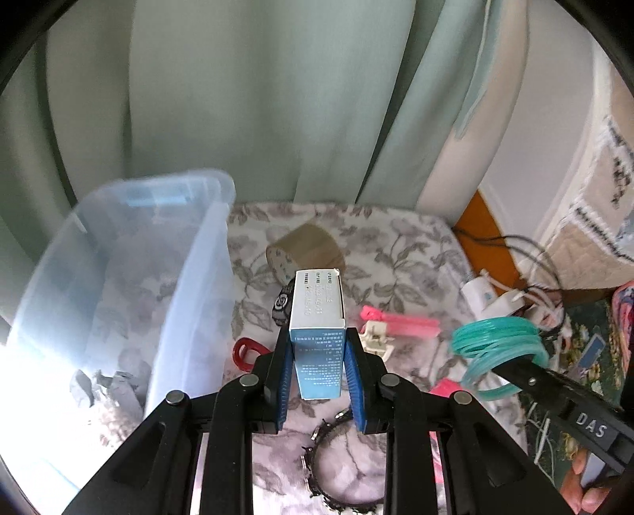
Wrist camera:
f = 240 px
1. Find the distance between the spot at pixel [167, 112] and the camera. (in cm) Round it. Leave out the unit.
22
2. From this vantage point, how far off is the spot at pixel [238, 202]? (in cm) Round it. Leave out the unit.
39
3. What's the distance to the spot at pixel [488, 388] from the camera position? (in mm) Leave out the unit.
242
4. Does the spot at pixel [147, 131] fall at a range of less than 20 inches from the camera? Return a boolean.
true
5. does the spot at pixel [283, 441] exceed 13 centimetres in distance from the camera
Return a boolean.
true
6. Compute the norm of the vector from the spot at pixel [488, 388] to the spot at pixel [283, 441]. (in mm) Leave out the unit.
273
